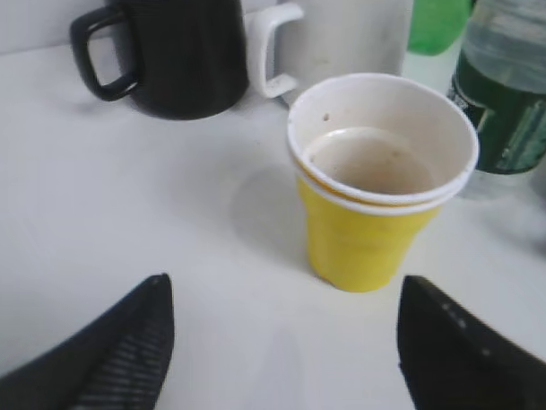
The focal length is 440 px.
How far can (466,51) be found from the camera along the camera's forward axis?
0.698 feet

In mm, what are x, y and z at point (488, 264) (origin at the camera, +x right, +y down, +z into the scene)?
(109, 30, 227)

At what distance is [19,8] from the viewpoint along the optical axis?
0.34 meters

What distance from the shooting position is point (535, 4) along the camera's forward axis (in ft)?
0.60

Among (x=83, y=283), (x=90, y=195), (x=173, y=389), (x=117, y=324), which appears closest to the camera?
(x=117, y=324)

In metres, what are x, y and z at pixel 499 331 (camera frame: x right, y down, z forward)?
(0.103, 0.057, 0.204)

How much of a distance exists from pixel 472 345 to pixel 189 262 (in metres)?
0.16

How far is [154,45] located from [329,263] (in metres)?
0.17

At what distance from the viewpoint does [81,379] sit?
0.07 meters

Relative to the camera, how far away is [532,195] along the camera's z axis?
25.7 cm

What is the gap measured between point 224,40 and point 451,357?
0.24 metres

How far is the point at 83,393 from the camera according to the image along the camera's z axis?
7.1 cm

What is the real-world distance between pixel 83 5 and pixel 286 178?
233 millimetres

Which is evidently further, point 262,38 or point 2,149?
point 2,149

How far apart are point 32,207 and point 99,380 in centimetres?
20.5

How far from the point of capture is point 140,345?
9.7 cm

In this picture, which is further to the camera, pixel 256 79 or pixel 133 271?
pixel 256 79

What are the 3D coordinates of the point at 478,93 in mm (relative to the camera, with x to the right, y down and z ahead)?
(99, -54, 212)

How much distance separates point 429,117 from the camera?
18.6cm

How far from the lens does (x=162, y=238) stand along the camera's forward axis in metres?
0.24

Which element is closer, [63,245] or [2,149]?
[63,245]

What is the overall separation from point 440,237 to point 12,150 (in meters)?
0.26

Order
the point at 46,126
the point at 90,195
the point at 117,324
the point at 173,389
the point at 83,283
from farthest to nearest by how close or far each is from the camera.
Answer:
1. the point at 46,126
2. the point at 90,195
3. the point at 83,283
4. the point at 173,389
5. the point at 117,324
